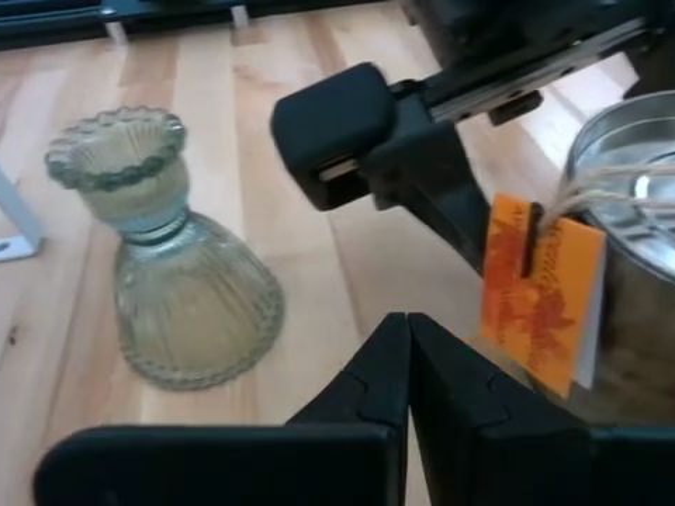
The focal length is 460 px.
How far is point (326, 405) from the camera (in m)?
0.063
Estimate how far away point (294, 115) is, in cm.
14.8
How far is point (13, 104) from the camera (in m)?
0.354
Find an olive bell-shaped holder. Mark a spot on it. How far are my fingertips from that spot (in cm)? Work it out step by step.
Where the fingertips would meet: at (409, 337), depth ≈ 11.0 cm
Olive bell-shaped holder: at (161, 267), depth ≈ 16.3 cm
Ahead = object depth − fingertip depth = 16.3 − 11.0 = 5.3 cm
Right of the fingertips ≈ -8.4 cm
Down from the fingertips ≈ -1.5 cm
Total distance = √(ahead² + right² + down²) = √(5.3² + (-8.4)² + (-1.5)²) = 10.0 cm
